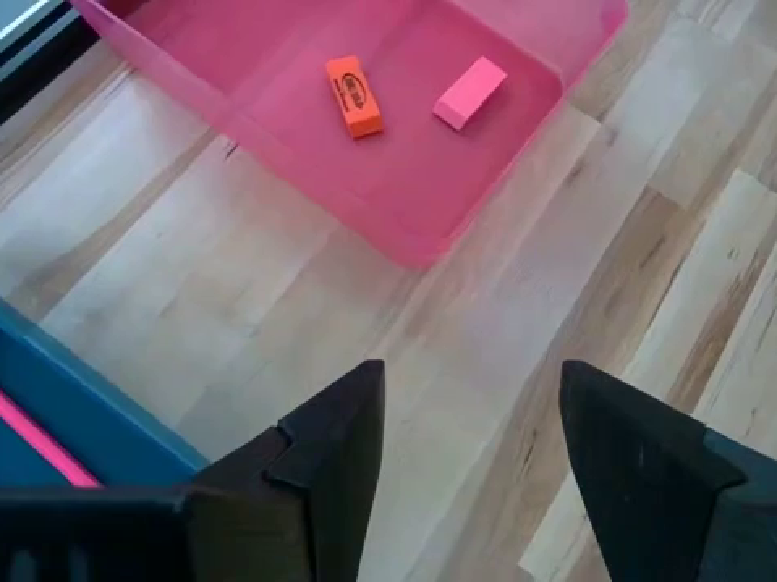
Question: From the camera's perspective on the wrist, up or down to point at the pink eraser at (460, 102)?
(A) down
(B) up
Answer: (B) up

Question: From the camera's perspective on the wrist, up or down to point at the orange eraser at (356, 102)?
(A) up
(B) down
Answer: (A) up

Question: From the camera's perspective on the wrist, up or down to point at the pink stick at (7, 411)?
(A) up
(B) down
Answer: (B) down

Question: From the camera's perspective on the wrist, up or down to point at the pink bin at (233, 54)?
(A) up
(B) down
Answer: (A) up

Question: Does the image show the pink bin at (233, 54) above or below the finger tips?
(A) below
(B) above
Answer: (B) above

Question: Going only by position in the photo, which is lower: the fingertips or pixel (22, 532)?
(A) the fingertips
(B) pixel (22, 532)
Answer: (B) pixel (22, 532)

